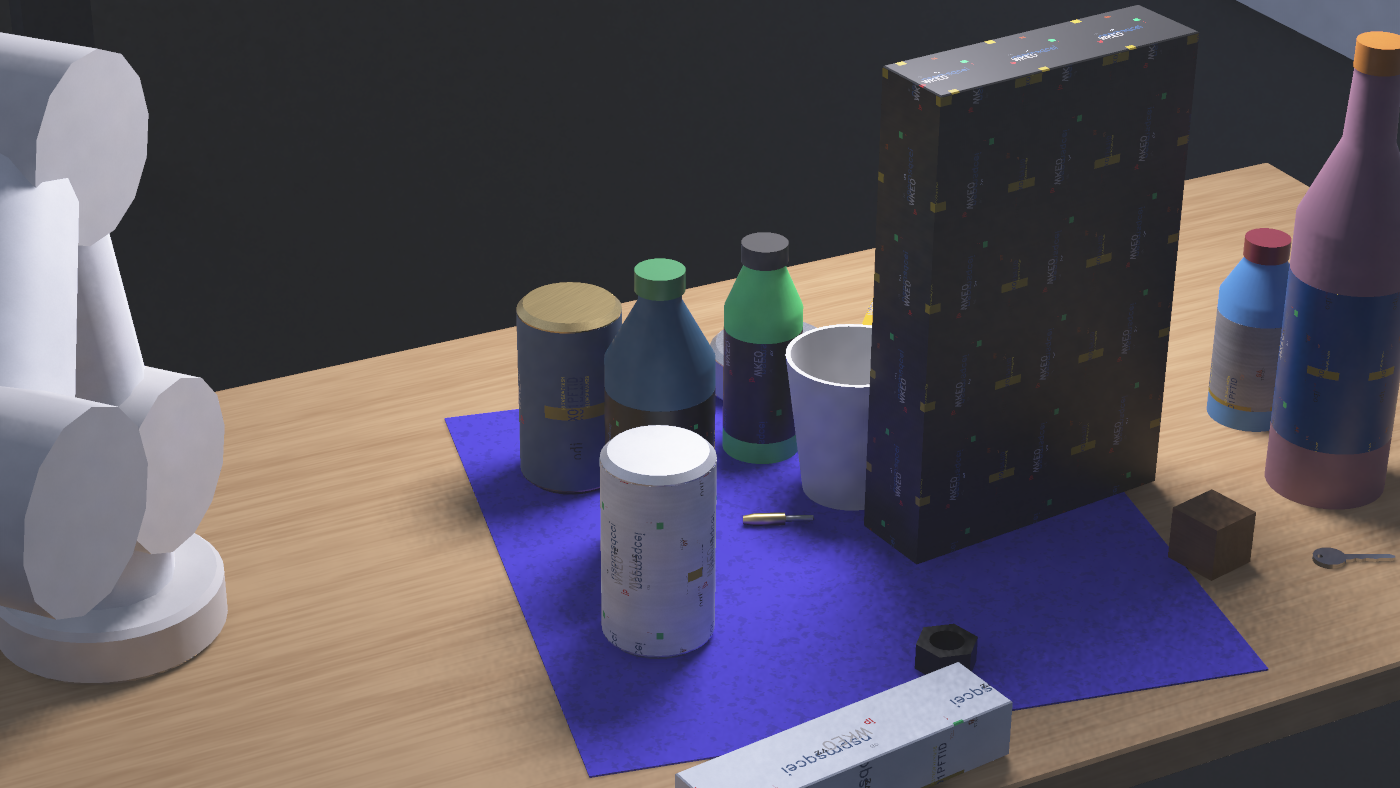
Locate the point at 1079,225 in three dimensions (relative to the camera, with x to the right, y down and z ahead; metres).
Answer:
(0.226, -0.100, 1.626)

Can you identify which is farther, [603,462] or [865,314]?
[865,314]

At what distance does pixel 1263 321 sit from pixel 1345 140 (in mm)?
171

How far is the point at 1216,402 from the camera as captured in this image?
183.0cm

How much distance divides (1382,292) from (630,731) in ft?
1.765

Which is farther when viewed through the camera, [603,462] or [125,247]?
[125,247]

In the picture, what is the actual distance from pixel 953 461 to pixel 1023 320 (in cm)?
9.5

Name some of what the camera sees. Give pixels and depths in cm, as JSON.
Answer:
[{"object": "plug", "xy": [773, 519], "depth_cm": 170.5}, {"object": "can", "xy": [563, 383], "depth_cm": 169.9}]

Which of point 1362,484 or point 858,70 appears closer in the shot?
point 1362,484

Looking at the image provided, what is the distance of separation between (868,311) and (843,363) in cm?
20.1

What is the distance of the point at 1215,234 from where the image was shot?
2098 mm

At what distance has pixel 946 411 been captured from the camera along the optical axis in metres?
1.629

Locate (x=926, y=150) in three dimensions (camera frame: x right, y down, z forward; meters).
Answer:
(0.128, -0.138, 1.549)

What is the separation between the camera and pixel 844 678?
1561mm

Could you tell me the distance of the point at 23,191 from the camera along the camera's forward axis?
4.425 ft

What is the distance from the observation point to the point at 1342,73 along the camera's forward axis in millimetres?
4801

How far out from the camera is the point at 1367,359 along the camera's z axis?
1684 mm

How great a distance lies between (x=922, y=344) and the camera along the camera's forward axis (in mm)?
1602
